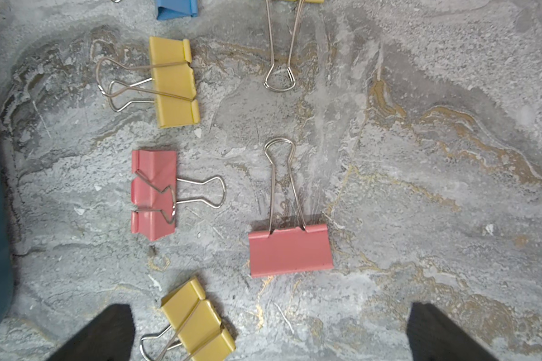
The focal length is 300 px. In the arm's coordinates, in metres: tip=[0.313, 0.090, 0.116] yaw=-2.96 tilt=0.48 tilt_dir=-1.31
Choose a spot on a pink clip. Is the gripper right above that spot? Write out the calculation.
Pink clip: pixel (289, 250)
Going straight down, the gripper lands at: (281, 234)
Offset right in the image ≈ 0.005 m
Offset up in the image ≈ -0.008 m
Image right, in the arm's axes = (cos(yaw), sin(yaw)) = (cos(-2.96), sin(-2.96)) = (-0.984, -0.181)
Image up, in the arm's axes = (-sin(yaw), cos(yaw)) = (0.181, -0.984)
Move = offset right × image right + offset up × image up = 0.005 × (-0.984, -0.181) + (-0.008) × (0.181, -0.984) = (-0.006, 0.007) m
Goal = tip + move = (0.313, 0.090) + (-0.006, 0.007) = (0.307, 0.097) m
Distance to move = √((-0.006)² + 0.007²) = 0.009 m
Lined up (within 0.02 m)? 0.009 < 0.02, so yes
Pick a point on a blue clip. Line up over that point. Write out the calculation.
Blue clip: pixel (174, 0)
Going straight down, the gripper lands at: (281, 234)
Offset right in the image ≈ -0.067 m
Offset up in the image ≈ 0.138 m
Image right, in the arm's axes = (cos(yaw), sin(yaw)) = (cos(-2.96), sin(-2.96)) = (-0.984, -0.181)
Image up, in the arm's axes = (-sin(yaw), cos(yaw)) = (0.181, -0.984)
Move = offset right × image right + offset up × image up = -0.067 × (-0.984, -0.181) + 0.138 × (0.181, -0.984) = (0.091, -0.124) m
Goal = tip + move = (0.313, 0.090) + (0.091, -0.124) = (0.404, -0.034) m
Distance to move = √(0.091² + (-0.124)²) = 0.154 m
Already lined up (within 0.02 m)? 0.154 ≥ 0.02, so no
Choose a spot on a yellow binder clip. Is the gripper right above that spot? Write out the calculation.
Yellow binder clip: pixel (174, 90)
Going straight down, the gripper lands at: (281, 234)
Offset right in the image ≈ -0.067 m
Offset up in the image ≈ 0.085 m
Image right, in the arm's axes = (cos(yaw), sin(yaw)) = (cos(-2.96), sin(-2.96)) = (-0.984, -0.181)
Image up, in the arm's axes = (-sin(yaw), cos(yaw)) = (0.181, -0.984)
Move = offset right × image right + offset up × image up = -0.067 × (-0.984, -0.181) + 0.085 × (0.181, -0.984) = (0.081, -0.072) m
Goal = tip + move = (0.313, 0.090) + (0.081, -0.072) = (0.394, 0.018) m
Distance to move = √(0.081² + (-0.072)²) = 0.108 m
Lined up (within 0.02 m)? 0.108 ≥ 0.02, so no
